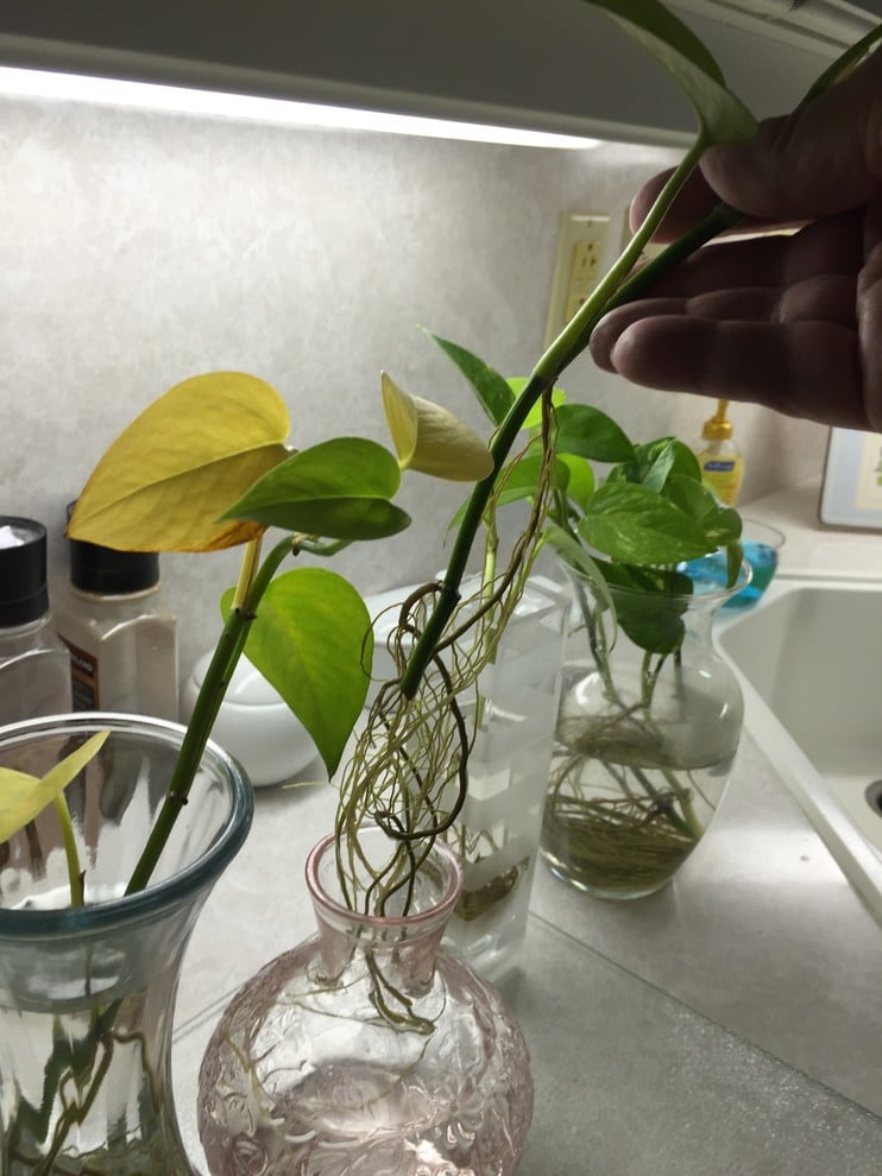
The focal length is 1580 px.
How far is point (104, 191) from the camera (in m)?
0.82
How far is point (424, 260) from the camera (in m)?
1.01
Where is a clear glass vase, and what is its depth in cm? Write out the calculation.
Position in the image: (508, 781)
Edges: (483, 973), (536, 577)
Size in the image = √((536 - 483)² + (973 - 577)²) = 400 px
Real size ≈ 20.2 cm
Depth = focal length · real size / size in the image = 1580 · 20.2 / 400 = 79.8 cm
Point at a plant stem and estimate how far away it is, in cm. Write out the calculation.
Position in the image: (534, 391)
Edges: (401, 686), (700, 134)
Size in the image = √((700 - 401)² + (686 - 134)²) = 628 px
Real size ≈ 23.0 cm
Depth = focal length · real size / size in the image = 1580 · 23.0 / 628 = 57.9 cm
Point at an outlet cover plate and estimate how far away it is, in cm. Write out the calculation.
Position in the image: (575, 266)
Edges: (547, 346), (592, 213)
Size in the image = √((592 - 547)² + (346 - 213)²) = 140 px
Real size ≈ 10.2 cm
Depth = focal length · real size / size in the image = 1580 · 10.2 / 140 = 115.1 cm
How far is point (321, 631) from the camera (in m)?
0.59
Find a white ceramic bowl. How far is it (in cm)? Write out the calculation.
Position in the image: (254, 725)
Edges: (197, 662), (297, 772)
Size in the image = √((297 - 197)² + (772 - 662)²) = 149 px
Real size ≈ 8.7 cm
Depth = focal length · real size / size in the image = 1580 · 8.7 / 149 = 92.3 cm
